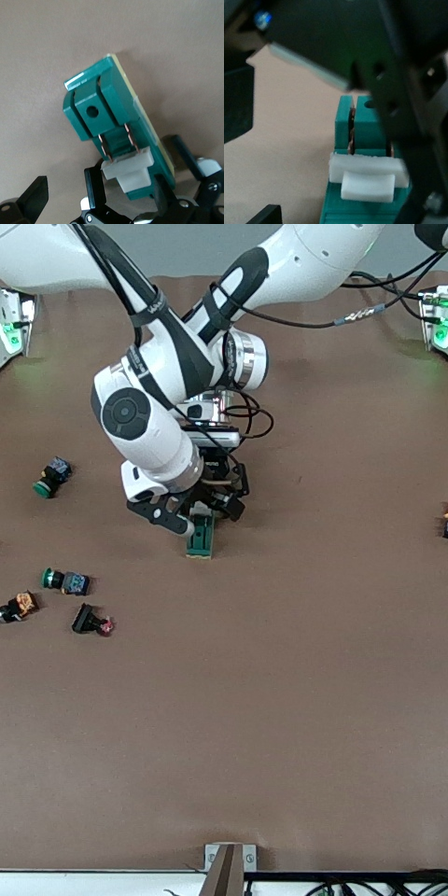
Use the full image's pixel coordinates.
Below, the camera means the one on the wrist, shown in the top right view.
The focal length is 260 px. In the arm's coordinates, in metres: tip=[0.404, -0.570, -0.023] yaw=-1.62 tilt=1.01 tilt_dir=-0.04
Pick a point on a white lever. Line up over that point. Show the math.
White lever: at (366, 179)
Where the gripper would land: (358, 217)
Error right in the picture ≈ 0.009 m
Error up in the picture ≈ -0.017 m (as if seen from straight overhead; perspective puts the point's pixel above the landing spot)
Picture right, in the arm's axes = (cos(yaw), sin(yaw)) = (cos(-1.62), sin(-1.62)) = (-0.049, -0.999)
Picture up, in the arm's axes = (-sin(yaw), cos(yaw)) = (0.999, -0.049)
Move = error right × picture right + error up × picture up = 0.009 × (-0.049, -0.999) + (-0.017) × (0.999, -0.049) = (-0.017, -0.008) m
Target = tip + move = (0.404, -0.570) + (-0.017, -0.008) = (0.387, -0.578) m
Distance to move = √((-0.017)² + (-0.008)²) = 0.019 m
Already lined up (within 0.02 m)? 0.019 < 0.02, so yes
